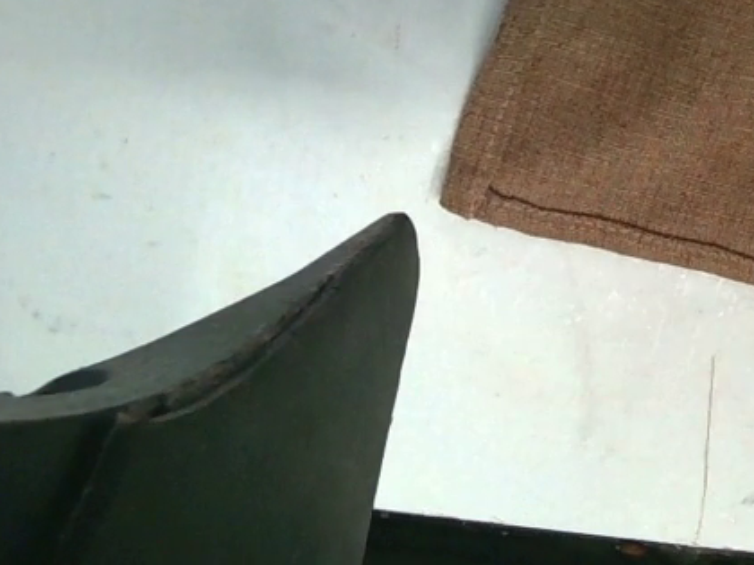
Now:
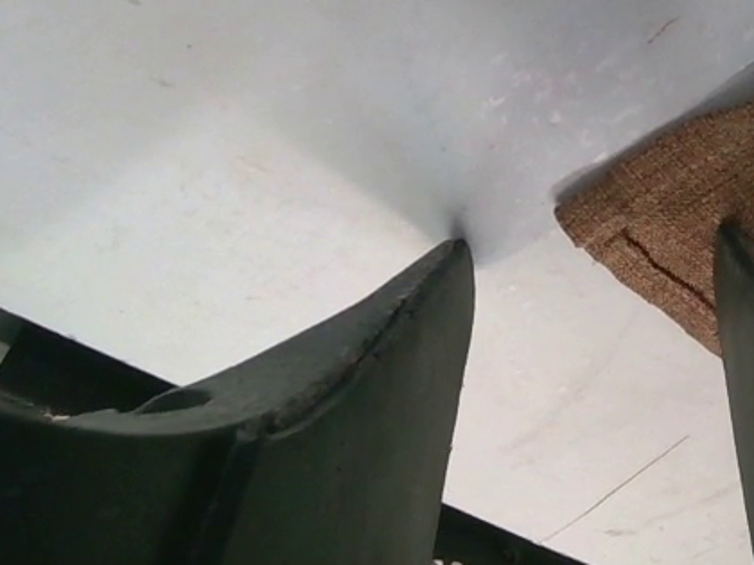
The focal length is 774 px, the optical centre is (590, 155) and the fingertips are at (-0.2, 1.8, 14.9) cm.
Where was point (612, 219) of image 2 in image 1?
[473, 184]
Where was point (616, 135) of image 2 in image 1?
[432, 123]
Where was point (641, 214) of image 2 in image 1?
[491, 170]
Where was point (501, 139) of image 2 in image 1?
[364, 167]
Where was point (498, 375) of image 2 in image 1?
[511, 369]
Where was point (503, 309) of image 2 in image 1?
[469, 305]
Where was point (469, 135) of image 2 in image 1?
[343, 176]
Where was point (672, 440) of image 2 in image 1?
[705, 366]
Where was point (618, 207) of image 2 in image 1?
[471, 173]
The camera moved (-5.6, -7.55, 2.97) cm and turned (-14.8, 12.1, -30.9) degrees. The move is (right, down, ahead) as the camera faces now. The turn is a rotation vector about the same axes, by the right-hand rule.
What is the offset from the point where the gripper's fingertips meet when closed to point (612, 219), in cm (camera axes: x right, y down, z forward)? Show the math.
In image 1: (473, 184)
Lens distortion: small
Corrected for the turn = (473, 184) rotated by (14.8, -12.1, 30.9) degrees = (356, -131)
Disparity in y = -131 - 219 = -350 px
Pixels from centre = -131 - 155 = -286 px
Depth = (focal length * move down - pixels from centre * move ahead) / disparity = (774 * (-7.55) - (-286) * 2.97) / (-350) = (-5843.7 - (-849.42)) / (-350) = -4994.28 / (-350) = 14.3 cm
Right of the camera = (x - centre x) * depth / focal length = (612 - 590) * 14.3 / 774 = 0.4 cm
Down from the camera = (y - centre y) * depth / focal length = (219 - 155) * 14.3 / 774 = 1.2 cm
From the fingertips = (right, down, depth) - fingertips = (0.4, 1.2, 14.3) - (-0.2, 1.8, 14.9) = (0.6, -0.6, -0.6) cm
Is that point where the fingertips would close? yes
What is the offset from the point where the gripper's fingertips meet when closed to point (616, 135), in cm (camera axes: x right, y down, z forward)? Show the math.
In image 1: (432, 123)
Lens distortion: small
Corrected for the turn = (432, 123) rotated by (14.8, -12.1, 30.9) degrees = (346, -220)
Disparity in y = -220 - 135 = -355 px
Pixels from centre = -220 - 155 = -375 px
Depth = (focal length * move down - pixels from centre * move ahead) / disparity = (774 * (-7.55) - (-375) * 2.97) / (-355) = (-5843.7 - (-1113.75)) / (-355) = -4729.95 / (-355) = 13.3 cm
Right of the camera = (x - centre x) * depth / focal length = (616 - 590) * 13.3 / 774 = 0.4 cm
Down from the camera = (y - centre y) * depth / focal length = (135 - 155) * 13.3 / 774 = -0.3 cm
From the fingertips = (right, down, depth) - fingertips = (0.4, -0.3, 13.3) - (-0.2, 1.8, 14.9) = (0.6, -2.1, -1.6) cm
Is that point where the fingertips would close? no
